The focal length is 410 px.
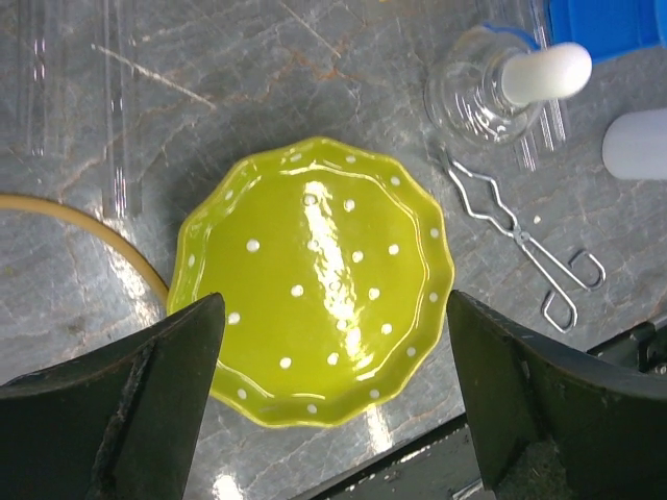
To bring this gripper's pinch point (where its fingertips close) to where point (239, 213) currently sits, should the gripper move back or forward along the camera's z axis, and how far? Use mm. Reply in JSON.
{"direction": "forward", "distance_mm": 103}

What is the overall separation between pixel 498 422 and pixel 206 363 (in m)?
0.087

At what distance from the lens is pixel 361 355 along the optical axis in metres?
0.302

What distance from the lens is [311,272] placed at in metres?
0.278

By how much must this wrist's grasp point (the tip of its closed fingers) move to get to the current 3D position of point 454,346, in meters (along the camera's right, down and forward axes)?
(0.041, 0.014, -0.011)

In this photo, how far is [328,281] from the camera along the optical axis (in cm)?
28.4

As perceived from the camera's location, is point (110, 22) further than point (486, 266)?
No

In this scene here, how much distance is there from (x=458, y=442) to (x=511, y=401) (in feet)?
1.014

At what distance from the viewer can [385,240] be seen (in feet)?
0.962

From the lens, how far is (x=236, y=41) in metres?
0.244

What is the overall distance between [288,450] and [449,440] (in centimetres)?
14.7

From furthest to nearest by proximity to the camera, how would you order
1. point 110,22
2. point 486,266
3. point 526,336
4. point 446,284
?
point 486,266 > point 446,284 > point 110,22 > point 526,336

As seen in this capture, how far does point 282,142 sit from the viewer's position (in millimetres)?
265

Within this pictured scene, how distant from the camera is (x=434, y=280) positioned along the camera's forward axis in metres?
0.307

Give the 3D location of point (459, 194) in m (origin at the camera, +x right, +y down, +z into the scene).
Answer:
(0.093, -0.045, 0.319)

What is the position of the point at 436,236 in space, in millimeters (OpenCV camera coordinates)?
(70, -10, 295)

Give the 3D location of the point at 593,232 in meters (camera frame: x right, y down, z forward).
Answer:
(0.238, -0.018, 0.379)

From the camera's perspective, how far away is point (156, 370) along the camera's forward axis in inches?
3.71

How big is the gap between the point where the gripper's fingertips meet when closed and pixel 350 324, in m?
0.150

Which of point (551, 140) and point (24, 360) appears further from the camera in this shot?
point (551, 140)

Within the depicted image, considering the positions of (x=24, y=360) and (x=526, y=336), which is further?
(x=24, y=360)

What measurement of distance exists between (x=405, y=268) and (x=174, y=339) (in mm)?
219

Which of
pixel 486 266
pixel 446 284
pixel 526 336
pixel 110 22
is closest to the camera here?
pixel 526 336

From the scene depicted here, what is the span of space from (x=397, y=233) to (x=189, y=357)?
204mm

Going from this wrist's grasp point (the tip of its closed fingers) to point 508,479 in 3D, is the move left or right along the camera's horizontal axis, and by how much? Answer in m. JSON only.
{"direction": "right", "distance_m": 0.042}

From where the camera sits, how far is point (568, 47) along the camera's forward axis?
0.206m

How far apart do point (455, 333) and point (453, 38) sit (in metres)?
0.246
